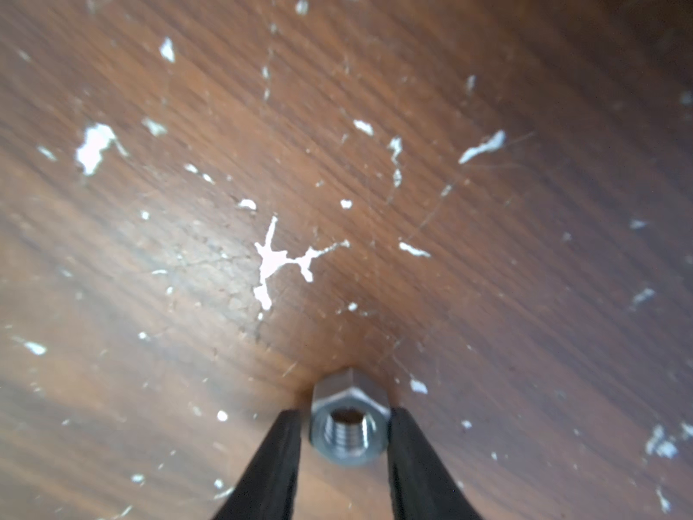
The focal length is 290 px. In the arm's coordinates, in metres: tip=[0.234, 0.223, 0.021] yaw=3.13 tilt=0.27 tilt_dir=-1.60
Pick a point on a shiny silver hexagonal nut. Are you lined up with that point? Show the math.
Shiny silver hexagonal nut: at (350, 403)
Going straight down, the gripper lands at: (347, 430)
Gap right in the image ≈ 0.001 m
Gap up in the image ≈ 0.011 m
Image right, in the arm's axes = (cos(yaw), sin(yaw)) = (cos(3.13), sin(3.13)) = (-1.000, 0.012)
Image up, in the arm's axes = (-sin(yaw), cos(yaw)) = (-0.012, -1.000)
Move = gap right × image right + gap up × image up = 0.001 × (-1.000, 0.012) + 0.011 × (-0.012, -1.000) = (-0.001, -0.011) m
Target = tip + move = (0.234, 0.223) + (-0.001, -0.011) = (0.233, 0.212) m
Distance to move = √((-0.001)² + (-0.011)²) = 0.011 m
Lined up (within 0.02 m)? 0.011 < 0.02, so yes
